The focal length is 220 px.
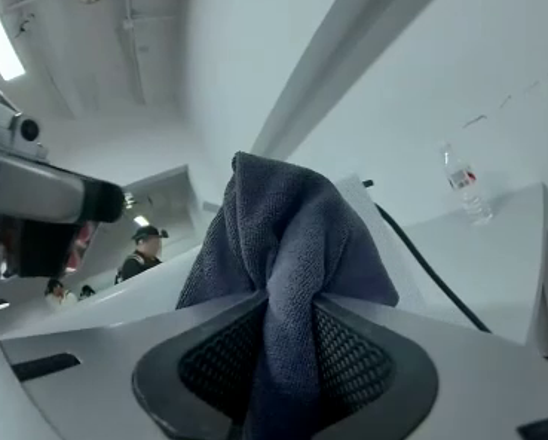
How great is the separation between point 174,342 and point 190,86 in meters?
2.35

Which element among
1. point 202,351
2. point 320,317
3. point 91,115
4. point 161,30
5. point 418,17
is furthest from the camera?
point 91,115

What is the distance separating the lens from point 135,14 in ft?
4.20

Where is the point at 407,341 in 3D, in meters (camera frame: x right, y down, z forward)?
(0.042, 0.041, 0.063)

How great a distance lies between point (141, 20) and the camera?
4.515 ft

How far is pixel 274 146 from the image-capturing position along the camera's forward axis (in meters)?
1.36

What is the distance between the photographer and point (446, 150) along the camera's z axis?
43.8 cm

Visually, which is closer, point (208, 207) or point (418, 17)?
point (418, 17)

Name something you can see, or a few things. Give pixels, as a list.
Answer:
- cloth (290,232)

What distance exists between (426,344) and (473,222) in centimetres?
61.1

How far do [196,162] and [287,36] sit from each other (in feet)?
7.02

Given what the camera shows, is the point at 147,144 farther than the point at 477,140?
Yes

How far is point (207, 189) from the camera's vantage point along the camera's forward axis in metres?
2.52

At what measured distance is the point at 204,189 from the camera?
2.51 meters

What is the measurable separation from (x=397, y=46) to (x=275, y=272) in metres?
0.75

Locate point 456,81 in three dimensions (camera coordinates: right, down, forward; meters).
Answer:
(0.486, -0.352, 0.410)

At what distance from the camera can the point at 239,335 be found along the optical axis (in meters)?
0.09

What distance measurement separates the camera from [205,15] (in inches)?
42.30
